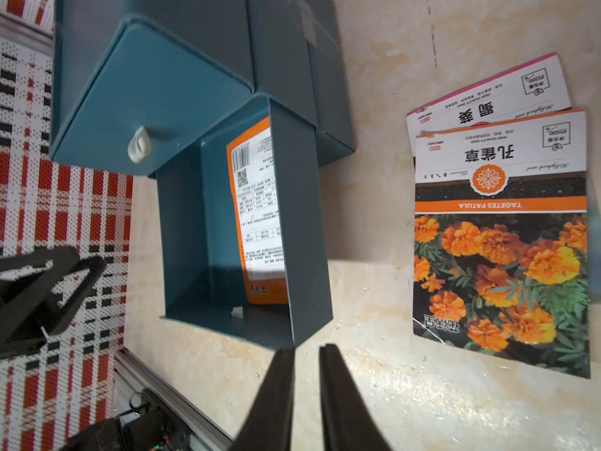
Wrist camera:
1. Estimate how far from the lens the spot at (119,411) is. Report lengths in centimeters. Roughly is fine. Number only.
69
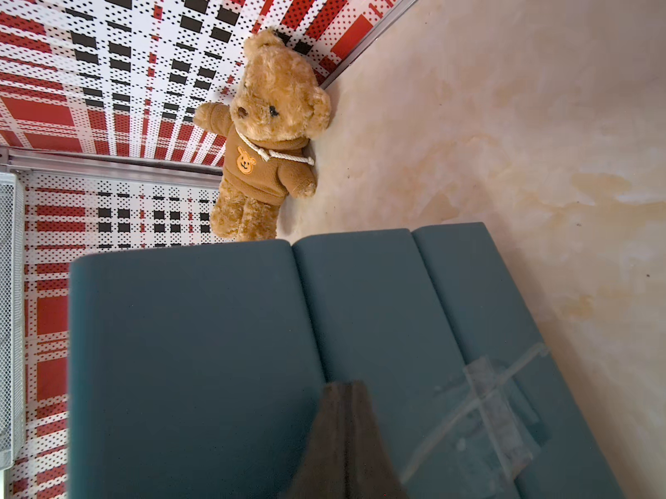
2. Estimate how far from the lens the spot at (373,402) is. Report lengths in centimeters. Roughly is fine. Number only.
10
